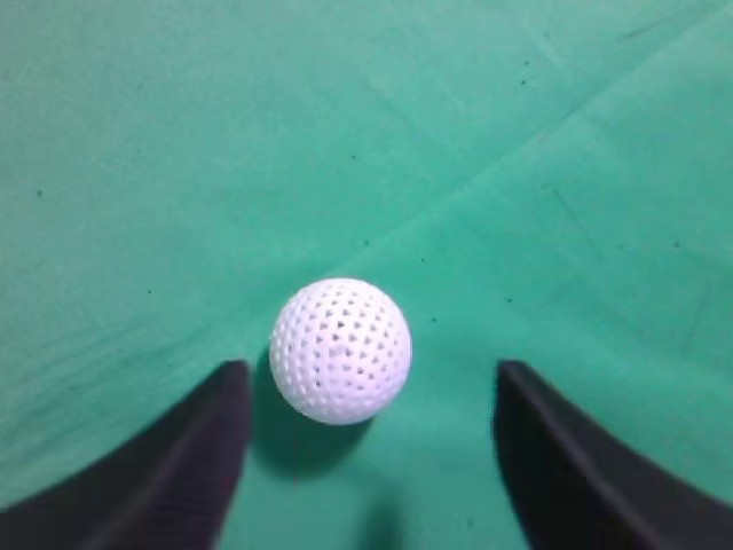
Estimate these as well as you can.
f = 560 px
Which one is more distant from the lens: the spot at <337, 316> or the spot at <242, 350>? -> The spot at <242, 350>, by depth.
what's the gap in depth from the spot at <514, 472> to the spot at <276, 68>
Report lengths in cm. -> Around 7 cm deeper.
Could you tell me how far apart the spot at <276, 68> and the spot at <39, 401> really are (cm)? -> Looks like 13 cm.
